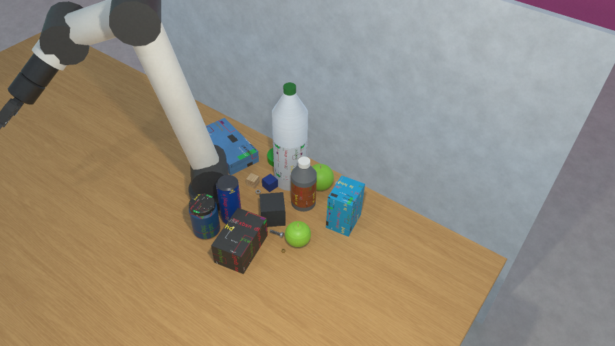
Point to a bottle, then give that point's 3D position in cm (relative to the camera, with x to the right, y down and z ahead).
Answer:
(288, 134), at (-4.6, -9.2, 127.6)

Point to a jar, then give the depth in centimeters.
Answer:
[204, 216], 123.8 centimeters

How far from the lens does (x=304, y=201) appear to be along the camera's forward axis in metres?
1.340

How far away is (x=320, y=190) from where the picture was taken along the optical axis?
55.15 inches

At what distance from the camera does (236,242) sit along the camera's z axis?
1.210m

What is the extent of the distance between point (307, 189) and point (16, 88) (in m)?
0.676

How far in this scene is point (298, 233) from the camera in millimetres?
1250

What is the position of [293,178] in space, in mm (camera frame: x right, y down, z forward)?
(-35, 14, 1302)

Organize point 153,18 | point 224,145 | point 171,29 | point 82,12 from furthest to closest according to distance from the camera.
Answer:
point 171,29 > point 224,145 > point 82,12 > point 153,18

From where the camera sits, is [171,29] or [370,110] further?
[171,29]

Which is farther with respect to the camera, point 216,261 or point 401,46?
point 401,46

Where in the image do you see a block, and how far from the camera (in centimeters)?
[273,209], 129.4 centimeters

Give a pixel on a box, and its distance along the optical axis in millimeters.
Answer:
(239, 240), 1214 millimeters

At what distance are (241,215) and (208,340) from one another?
0.977ft

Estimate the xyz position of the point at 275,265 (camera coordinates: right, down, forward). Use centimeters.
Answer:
(-7.5, 21.8, 125.0)

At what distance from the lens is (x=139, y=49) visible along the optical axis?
1.032 meters

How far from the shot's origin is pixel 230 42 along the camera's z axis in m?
1.985

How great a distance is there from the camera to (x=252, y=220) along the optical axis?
49.44 inches

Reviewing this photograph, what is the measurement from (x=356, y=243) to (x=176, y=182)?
0.515 m

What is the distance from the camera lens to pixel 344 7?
157.9 cm

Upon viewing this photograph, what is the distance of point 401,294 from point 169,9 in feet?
4.890
